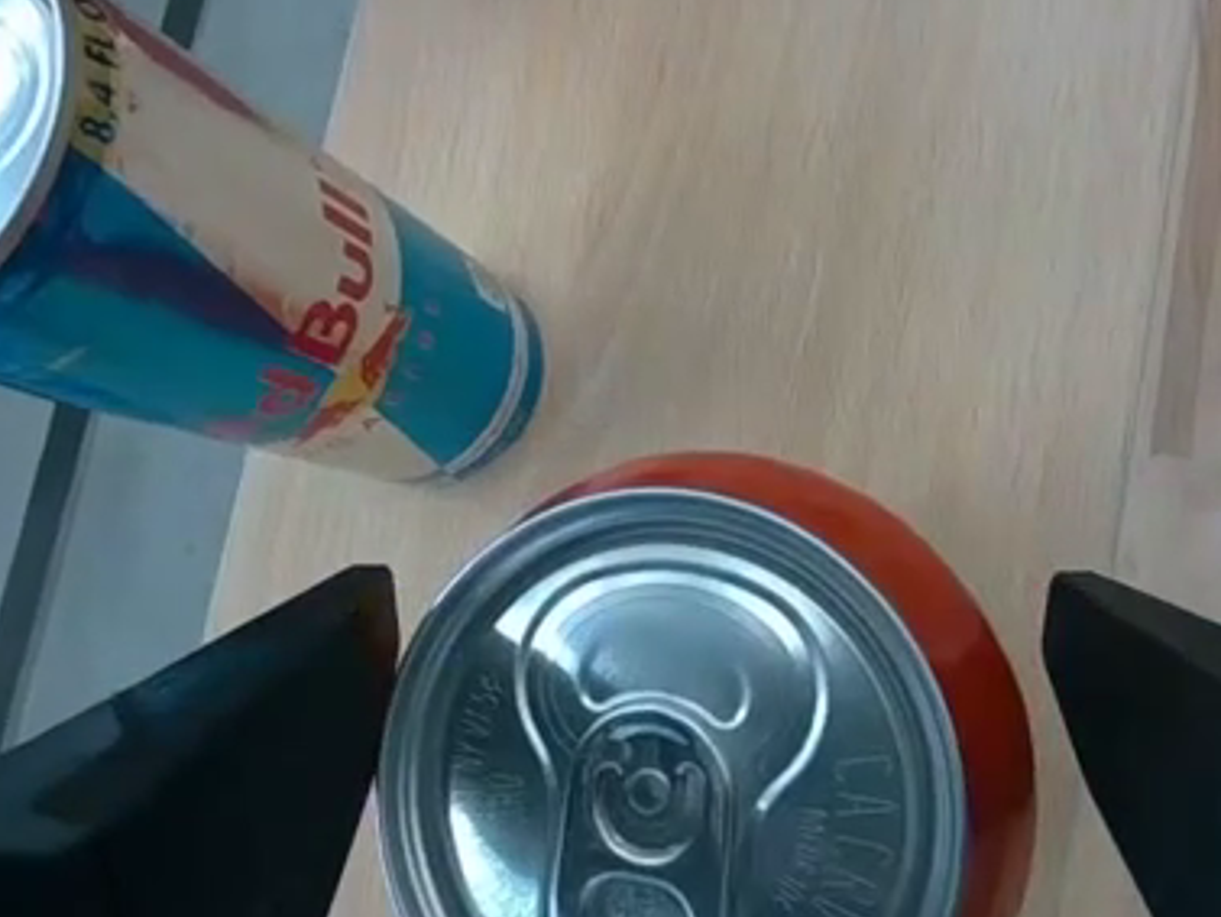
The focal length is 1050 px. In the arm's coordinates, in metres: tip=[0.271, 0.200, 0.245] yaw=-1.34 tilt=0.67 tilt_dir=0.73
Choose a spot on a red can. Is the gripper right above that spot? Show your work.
Red can: at (701, 746)
Spot straight below the gripper: (724, 613)
Error right in the image ≈ 0.003 m
Error up in the image ≈ -0.012 m
Image right, in the arm's axes = (cos(yaw), sin(yaw)) = (cos(-1.34), sin(-1.34)) = (0.229, -0.973)
Image up, in the arm's axes = (-sin(yaw), cos(yaw)) = (0.973, 0.229)
Move = error right · image right + error up · image up = 0.003 · (0.229, -0.973) + (-0.012) · (0.973, 0.229) = (-0.011, -0.006) m
New position = tip + move = (0.271, 0.200) + (-0.011, -0.006) = (0.260, 0.194) m
Distance to move = √((-0.011)² + (-0.006)²) = 0.013 m
Lined up (within 0.02 m)? 0.013 < 0.02, so yes
